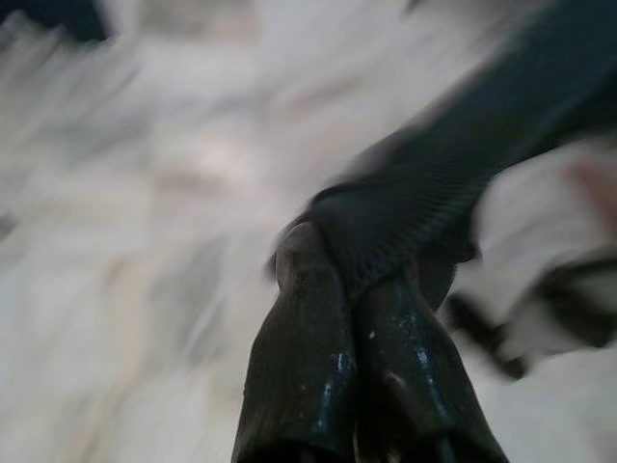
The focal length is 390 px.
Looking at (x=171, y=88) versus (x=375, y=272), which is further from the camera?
(x=171, y=88)

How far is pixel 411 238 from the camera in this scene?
0.073 metres

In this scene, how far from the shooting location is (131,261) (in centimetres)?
79.5

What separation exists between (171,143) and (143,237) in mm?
219

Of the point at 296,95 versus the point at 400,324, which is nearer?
the point at 400,324

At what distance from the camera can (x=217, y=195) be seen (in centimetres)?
83.0

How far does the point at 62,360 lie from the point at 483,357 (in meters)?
0.833

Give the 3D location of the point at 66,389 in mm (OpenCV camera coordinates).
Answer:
(-465, 297, 736)

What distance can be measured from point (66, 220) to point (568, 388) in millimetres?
1097

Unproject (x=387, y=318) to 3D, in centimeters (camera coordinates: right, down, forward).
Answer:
(1.2, 1.4, 6.1)

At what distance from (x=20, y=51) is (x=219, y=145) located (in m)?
0.556

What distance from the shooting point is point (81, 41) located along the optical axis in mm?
810

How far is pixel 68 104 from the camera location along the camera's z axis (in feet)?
2.918

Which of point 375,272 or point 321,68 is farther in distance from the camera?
point 321,68

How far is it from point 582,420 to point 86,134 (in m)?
1.216

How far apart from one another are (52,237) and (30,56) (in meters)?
0.471

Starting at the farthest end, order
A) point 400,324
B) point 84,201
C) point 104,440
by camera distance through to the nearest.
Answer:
point 84,201, point 104,440, point 400,324

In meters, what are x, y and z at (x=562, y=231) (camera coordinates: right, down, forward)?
(0.544, -0.001, 0.849)

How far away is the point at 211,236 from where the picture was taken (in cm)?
80.6

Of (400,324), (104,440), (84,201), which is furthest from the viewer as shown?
(84,201)

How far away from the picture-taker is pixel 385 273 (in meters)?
0.067

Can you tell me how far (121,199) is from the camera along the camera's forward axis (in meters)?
0.826

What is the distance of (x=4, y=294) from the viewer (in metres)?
0.786
